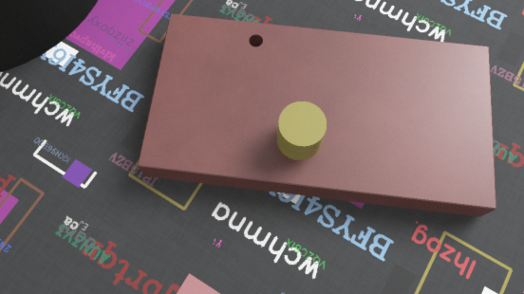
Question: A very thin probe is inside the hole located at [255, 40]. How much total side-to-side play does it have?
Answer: 8 millimetres.

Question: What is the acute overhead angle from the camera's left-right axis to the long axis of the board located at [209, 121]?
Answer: 7 degrees.

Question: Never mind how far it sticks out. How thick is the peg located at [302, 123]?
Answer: 22 millimetres.

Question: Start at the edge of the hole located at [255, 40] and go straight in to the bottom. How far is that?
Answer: 11 millimetres.

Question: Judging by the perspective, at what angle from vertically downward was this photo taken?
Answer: 18 degrees.

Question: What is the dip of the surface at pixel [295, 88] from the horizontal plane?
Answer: 0 degrees.

